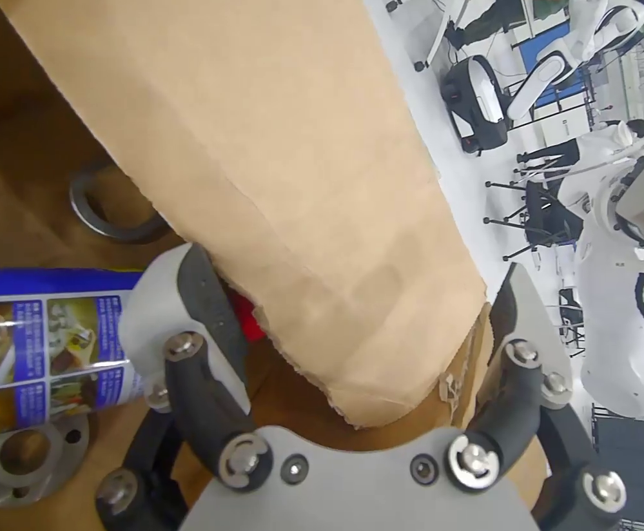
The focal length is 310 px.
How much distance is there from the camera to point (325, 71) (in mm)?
117

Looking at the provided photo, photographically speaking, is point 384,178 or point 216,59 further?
point 384,178

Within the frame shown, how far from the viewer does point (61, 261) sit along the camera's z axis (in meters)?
0.17

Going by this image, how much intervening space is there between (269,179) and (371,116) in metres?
0.06

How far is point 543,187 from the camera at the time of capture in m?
2.85

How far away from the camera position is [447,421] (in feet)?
0.48

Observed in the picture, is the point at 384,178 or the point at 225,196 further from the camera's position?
the point at 384,178

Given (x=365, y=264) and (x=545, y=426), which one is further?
(x=365, y=264)

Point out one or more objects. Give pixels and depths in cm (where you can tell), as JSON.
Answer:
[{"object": "blue-labelled can", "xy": [32, 343], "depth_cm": 11.5}, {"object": "metal ring", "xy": [108, 209]}, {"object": "metal flange", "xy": [13, 466]}]

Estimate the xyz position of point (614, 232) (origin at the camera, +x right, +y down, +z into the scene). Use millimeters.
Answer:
(259, -28, 236)

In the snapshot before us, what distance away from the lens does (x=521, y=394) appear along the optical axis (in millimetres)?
69

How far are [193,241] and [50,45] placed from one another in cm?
6.3

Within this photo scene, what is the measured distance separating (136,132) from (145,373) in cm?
6.8

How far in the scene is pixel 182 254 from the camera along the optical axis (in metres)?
0.10

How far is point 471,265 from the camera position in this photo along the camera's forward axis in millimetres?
179

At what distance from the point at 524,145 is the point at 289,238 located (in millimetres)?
4745

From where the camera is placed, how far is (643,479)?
3051mm

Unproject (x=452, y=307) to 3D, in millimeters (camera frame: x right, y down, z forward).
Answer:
(73, 24, 168)
